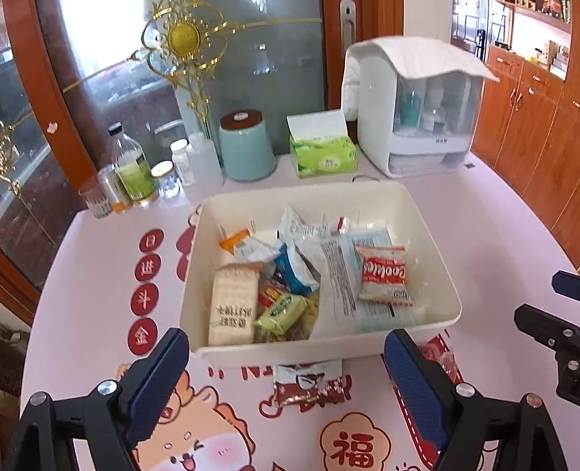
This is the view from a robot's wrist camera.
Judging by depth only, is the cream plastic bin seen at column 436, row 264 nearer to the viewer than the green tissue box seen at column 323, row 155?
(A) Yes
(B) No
A
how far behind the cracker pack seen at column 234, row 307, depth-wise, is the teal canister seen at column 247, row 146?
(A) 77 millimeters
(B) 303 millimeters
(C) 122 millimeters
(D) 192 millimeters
D
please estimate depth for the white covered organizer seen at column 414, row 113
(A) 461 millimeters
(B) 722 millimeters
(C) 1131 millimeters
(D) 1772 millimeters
A
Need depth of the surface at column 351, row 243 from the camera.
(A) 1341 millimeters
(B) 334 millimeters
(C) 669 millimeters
B
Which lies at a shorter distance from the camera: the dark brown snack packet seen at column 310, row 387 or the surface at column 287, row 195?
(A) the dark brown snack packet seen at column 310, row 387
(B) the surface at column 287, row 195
A
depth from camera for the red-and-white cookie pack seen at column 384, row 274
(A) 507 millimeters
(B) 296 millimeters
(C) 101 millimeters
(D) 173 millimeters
B
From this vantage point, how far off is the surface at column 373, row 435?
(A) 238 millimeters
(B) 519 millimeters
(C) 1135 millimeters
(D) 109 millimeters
A
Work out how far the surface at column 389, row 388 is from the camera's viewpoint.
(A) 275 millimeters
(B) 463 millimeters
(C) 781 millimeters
A
